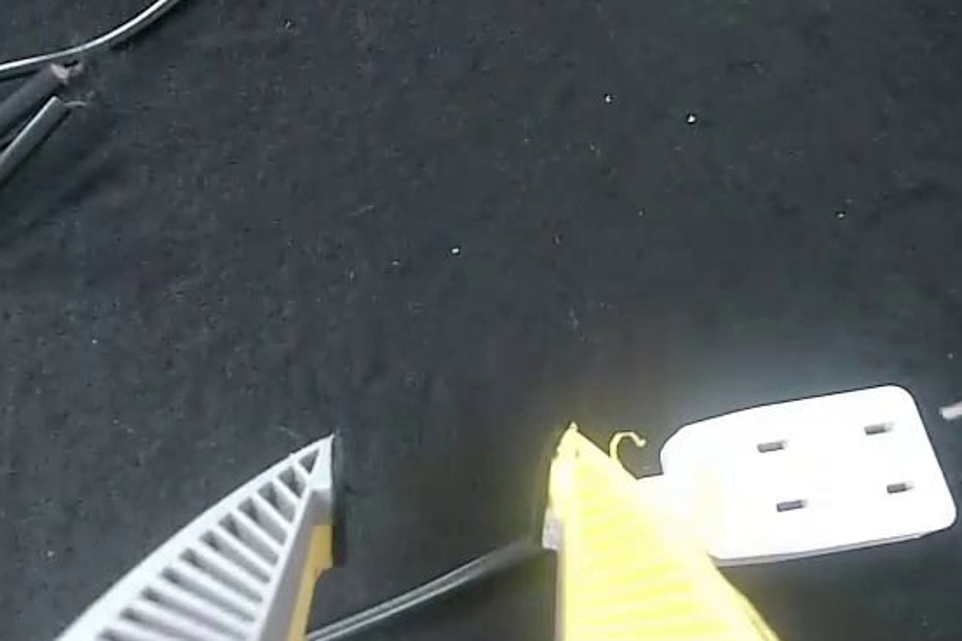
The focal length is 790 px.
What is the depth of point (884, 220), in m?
0.20
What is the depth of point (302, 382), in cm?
18.9
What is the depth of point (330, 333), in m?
0.20
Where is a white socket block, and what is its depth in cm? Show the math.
Location: (809, 472)
Opposite edges: (684, 498), (936, 456)
Size in pixels = √((936 − 684)² + (498 − 456)²) = 255 px
Physical size ≈ 4.9 cm
Depth = focal length × physical size / size in pixels = 790 × 4.9 / 255 = 15.2 cm
